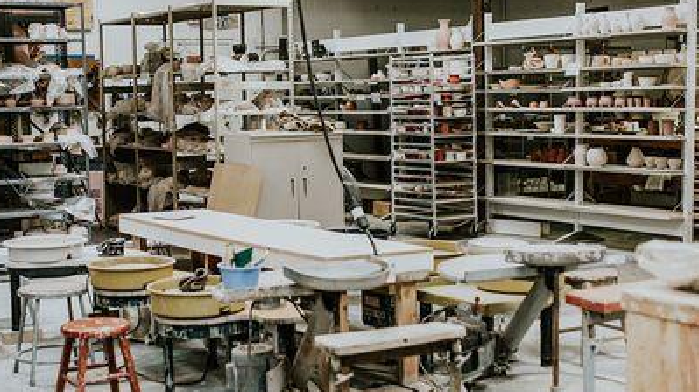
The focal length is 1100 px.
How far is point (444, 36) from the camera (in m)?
11.930
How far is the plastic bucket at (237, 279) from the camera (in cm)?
484.4
